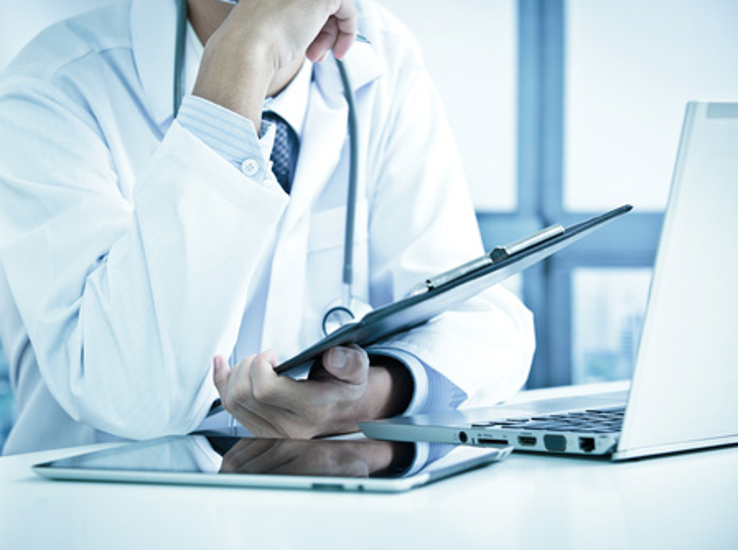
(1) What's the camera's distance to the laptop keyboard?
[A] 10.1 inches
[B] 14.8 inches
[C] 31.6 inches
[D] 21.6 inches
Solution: C
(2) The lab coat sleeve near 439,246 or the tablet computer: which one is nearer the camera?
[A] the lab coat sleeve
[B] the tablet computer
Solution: B
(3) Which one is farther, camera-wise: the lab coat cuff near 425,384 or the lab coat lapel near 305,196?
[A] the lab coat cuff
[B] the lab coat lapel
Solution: B
